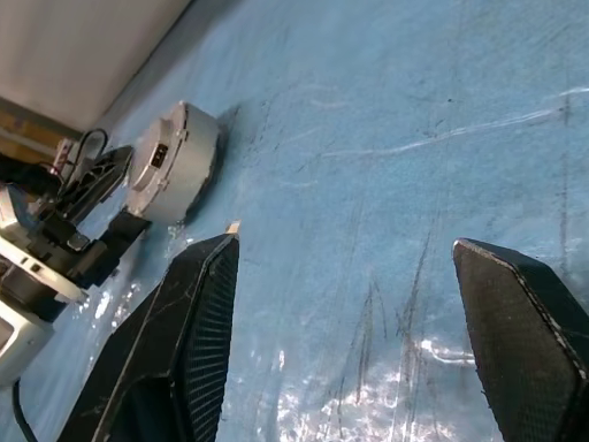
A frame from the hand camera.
Seen from the camera, the point at (163,208) lies further off than the point at (553,122) by about nineteen centimetres.
The distance between the lens and the point at (498,298) is eight centimetres.
The estimated depth of the point at (99,394) from the camera is six centimetres.
The straight-line distance between the point at (498,298) and the point at (288,83) is twenty-two centimetres.
From the look of it, the point at (570,142) is twelve centimetres from the camera.
The distance from the camera to the point at (307,174) is twenty-two centimetres.
From the look of it, the point at (288,83) is twenty-eight centimetres from the camera.
